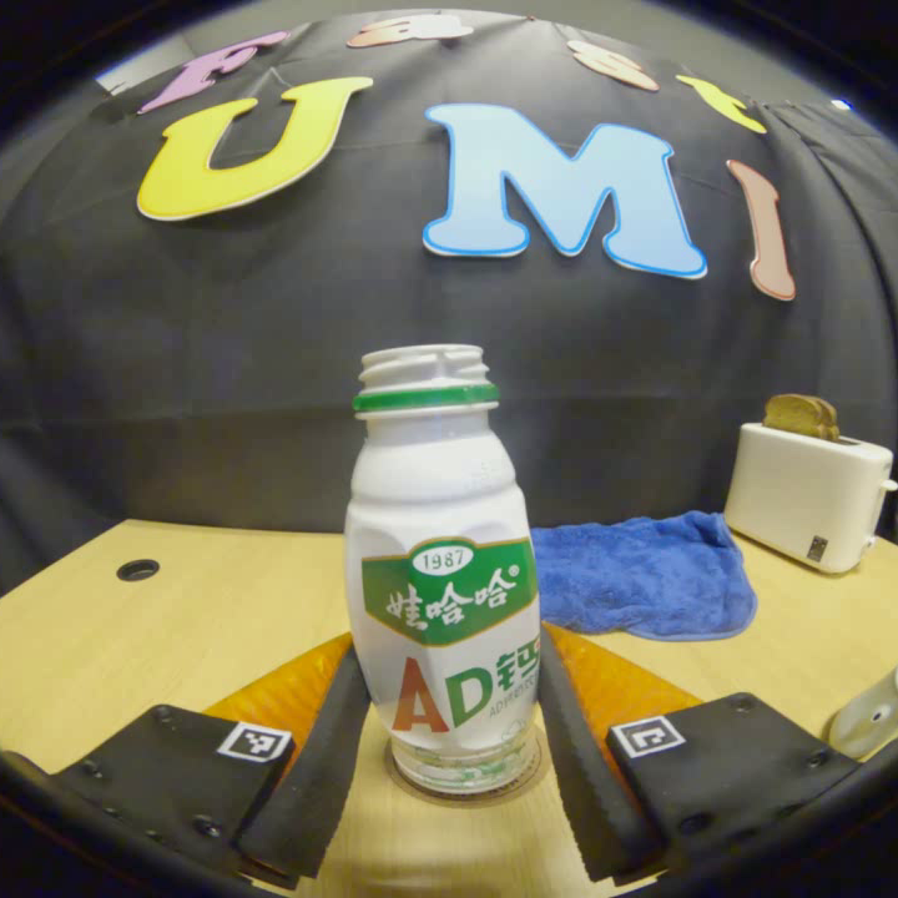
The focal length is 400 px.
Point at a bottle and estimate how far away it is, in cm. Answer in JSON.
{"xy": [444, 596], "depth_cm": 9.1}
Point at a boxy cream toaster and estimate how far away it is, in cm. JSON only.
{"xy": [782, 515], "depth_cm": 38.3}
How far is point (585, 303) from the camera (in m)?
0.43
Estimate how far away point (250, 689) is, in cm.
8.7
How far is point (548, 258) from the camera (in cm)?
42.0
